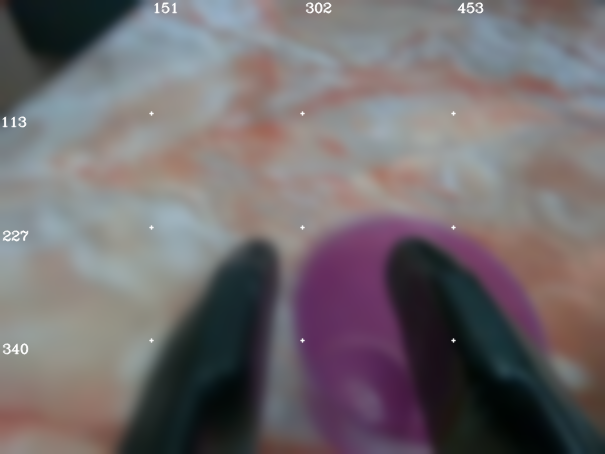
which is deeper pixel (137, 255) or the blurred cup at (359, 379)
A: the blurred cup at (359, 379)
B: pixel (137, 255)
B
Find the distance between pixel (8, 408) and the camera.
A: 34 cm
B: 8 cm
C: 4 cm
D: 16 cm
D
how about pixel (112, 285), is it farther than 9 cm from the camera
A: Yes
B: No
A
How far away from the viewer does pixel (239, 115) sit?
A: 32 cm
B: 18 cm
A
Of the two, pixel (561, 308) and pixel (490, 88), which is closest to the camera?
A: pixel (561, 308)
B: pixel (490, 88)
A
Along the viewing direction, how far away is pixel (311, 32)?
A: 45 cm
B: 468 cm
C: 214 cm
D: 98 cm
A
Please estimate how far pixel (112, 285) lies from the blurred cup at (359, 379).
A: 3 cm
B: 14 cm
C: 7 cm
B
